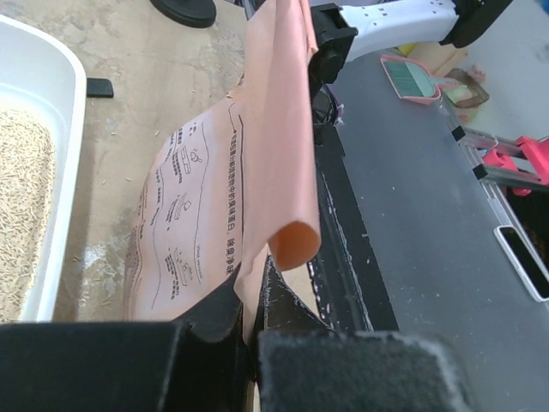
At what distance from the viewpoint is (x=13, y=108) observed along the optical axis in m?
0.332

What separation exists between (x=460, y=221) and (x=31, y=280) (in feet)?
2.108

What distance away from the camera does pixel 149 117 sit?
1.357ft

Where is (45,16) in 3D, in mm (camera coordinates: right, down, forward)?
(-295, -241, 417)

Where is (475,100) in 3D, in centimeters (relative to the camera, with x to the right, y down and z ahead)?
(138.3, -76.2, 234.0)

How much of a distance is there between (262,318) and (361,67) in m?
0.781

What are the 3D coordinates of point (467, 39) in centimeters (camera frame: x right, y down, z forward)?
(30.7, -27.7, 54.3)

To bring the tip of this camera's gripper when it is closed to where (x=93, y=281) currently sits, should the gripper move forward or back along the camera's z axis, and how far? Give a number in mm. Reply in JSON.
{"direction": "forward", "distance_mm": 145}

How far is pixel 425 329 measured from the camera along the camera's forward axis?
1.451ft

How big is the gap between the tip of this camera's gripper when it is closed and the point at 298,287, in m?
0.253

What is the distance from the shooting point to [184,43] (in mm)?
520

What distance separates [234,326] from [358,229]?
1.386 ft

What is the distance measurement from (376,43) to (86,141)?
40.6 cm

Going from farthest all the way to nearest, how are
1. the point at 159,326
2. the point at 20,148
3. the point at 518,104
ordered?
1. the point at 518,104
2. the point at 20,148
3. the point at 159,326

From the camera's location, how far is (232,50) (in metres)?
0.572

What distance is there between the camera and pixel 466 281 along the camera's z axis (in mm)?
534

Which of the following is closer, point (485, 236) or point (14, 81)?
point (14, 81)

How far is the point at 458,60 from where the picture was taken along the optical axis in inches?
32.82

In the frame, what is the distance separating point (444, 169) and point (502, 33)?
2390mm

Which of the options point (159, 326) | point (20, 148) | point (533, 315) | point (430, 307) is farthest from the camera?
point (533, 315)

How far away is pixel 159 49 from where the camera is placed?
1.593 feet

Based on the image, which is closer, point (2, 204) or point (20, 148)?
point (2, 204)

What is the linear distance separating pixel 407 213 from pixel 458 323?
0.180 m

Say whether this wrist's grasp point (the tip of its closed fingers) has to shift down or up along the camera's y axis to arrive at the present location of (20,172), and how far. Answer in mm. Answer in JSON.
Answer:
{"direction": "up", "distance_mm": 58}

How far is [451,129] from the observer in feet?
2.675

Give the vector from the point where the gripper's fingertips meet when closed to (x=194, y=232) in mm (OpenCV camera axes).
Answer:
(-39, -12, 36)
